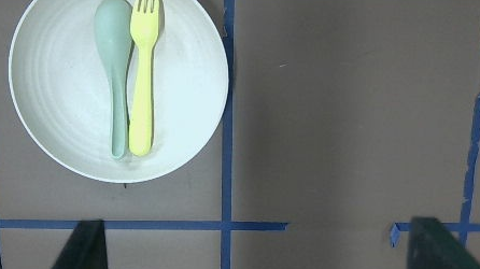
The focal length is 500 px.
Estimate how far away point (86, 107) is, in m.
0.484
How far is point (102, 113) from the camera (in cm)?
48.5
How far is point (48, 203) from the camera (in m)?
0.508
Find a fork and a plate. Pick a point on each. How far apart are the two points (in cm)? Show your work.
Fork: pixel (141, 84), depth ~ 46.5 cm
Plate: pixel (57, 84), depth ~ 47.6 cm
Offset in the image plane ~ 8.1 cm
Depth offset = 47.6 - 46.5 = 1.1 cm
Total distance = sqrt(offset in the image plane**2 + depth offset**2) = sqrt(8.1**2 + 1.1**2) = 8.2 cm
